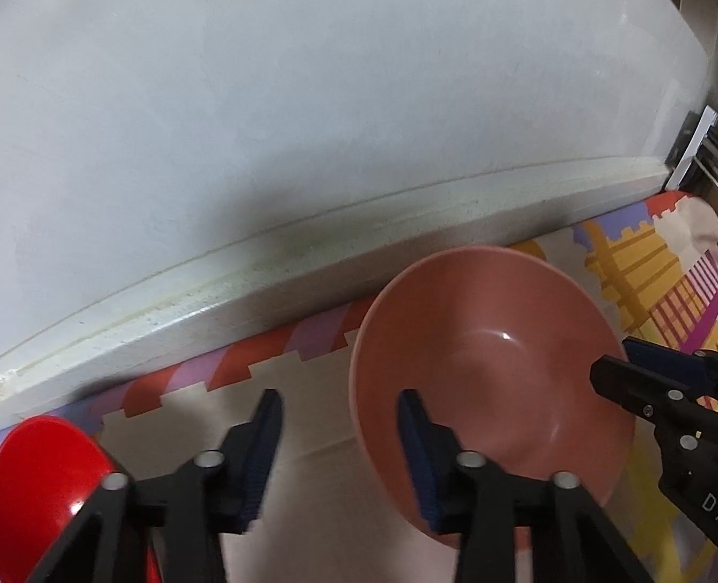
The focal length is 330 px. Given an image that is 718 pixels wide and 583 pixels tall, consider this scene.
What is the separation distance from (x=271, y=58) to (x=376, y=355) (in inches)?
4.51

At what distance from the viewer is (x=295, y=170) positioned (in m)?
0.125

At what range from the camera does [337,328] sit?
16.7cm

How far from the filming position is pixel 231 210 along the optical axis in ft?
0.412

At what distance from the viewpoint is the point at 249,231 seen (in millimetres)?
138

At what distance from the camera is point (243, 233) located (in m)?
0.137

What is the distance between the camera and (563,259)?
20.3cm

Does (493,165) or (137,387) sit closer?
(137,387)

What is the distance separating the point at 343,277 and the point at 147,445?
5.37 inches

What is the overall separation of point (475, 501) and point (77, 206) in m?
0.155

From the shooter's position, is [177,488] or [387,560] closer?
[177,488]

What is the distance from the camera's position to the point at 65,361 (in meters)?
0.120

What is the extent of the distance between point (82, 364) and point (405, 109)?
0.197m

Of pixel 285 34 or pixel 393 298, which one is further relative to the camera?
pixel 393 298

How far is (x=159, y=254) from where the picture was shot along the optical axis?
123mm

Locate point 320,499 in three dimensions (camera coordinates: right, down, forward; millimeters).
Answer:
(-16, 94, 127)

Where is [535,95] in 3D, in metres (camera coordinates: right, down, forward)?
(0.097, -0.108, 0.137)

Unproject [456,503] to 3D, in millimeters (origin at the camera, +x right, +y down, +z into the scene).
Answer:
(24, 50, 65)

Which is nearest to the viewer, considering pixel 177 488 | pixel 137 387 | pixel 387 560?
pixel 177 488

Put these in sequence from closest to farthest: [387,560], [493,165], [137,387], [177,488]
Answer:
[177,488]
[387,560]
[137,387]
[493,165]

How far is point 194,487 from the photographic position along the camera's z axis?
2.41 inches

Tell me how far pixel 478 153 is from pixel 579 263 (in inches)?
4.74

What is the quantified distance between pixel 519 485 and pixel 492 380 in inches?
3.29
